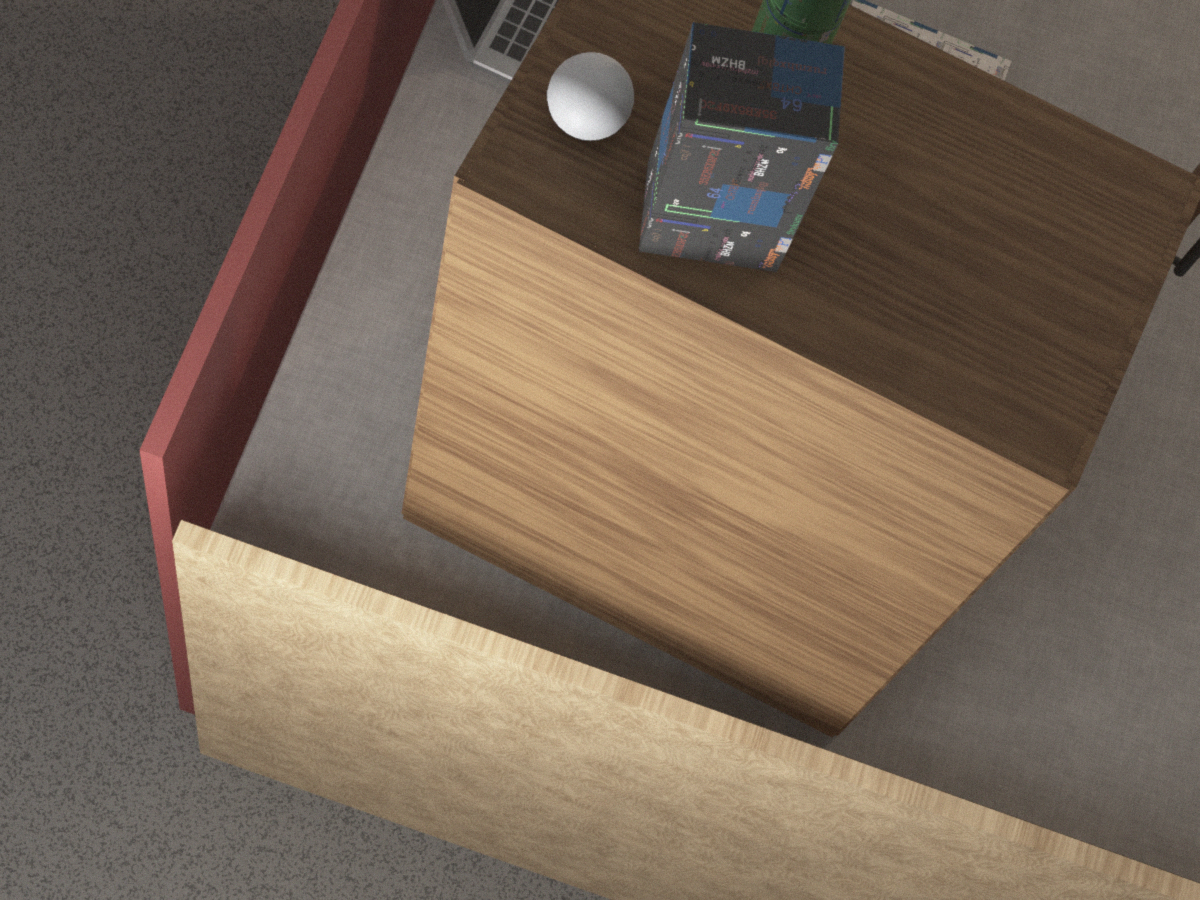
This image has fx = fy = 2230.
The ball located at x=590, y=96 is at a depth of 4.7 ft.
A grasp on the ball located at x=590, y=96 requires a jaw opening of about 0.2 ft.
The z-distance from the camera to the box located at x=741, y=146 is 4.3 ft.
